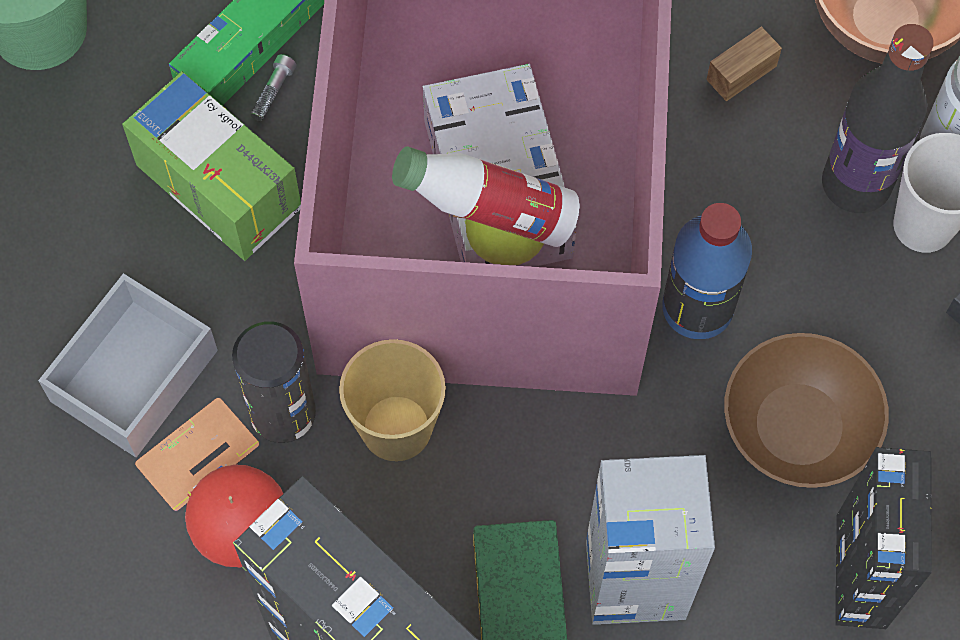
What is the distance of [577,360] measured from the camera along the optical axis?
5.059ft

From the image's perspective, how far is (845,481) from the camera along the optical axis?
1.577 m

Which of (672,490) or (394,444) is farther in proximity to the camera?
(394,444)

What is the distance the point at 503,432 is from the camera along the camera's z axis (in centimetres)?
159.2

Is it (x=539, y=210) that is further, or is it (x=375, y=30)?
(x=375, y=30)

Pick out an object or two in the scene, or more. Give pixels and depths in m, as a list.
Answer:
- bottle [707,273]: 1.513 m
- box [884,538]: 1.386 m

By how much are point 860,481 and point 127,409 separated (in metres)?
0.581

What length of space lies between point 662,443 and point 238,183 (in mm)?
399

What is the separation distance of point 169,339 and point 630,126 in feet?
1.409

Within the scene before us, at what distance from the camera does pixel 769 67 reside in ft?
5.614

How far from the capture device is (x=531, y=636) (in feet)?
4.878

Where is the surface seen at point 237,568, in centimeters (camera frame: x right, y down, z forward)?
(-18.9, 19.4, 154.8)

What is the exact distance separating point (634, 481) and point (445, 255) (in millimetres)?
355

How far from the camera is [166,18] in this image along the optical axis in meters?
1.738

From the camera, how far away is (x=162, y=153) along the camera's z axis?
160.2 cm

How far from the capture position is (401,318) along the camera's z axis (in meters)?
1.488

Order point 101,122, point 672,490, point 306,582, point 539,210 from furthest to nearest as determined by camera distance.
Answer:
point 101,122
point 539,210
point 672,490
point 306,582

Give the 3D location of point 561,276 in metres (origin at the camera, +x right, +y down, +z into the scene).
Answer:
(0.058, -0.031, 1.404)
